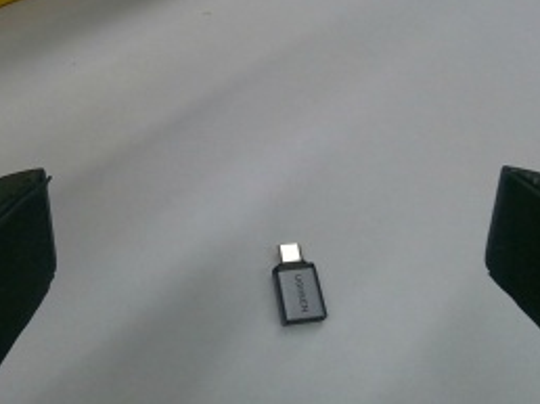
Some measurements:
1. Quick one: depth of the small grey USB adapter at (298, 283), in inches? Leave out the unit.
5.9
2. Could you tell me how long the small grey USB adapter at (298, 283) is in the real world, in inches? Leave out the unit.
1.0
3. Tell me how wide the small grey USB adapter at (298, 283) is. In inches, please. Leave out the unit.
0.5
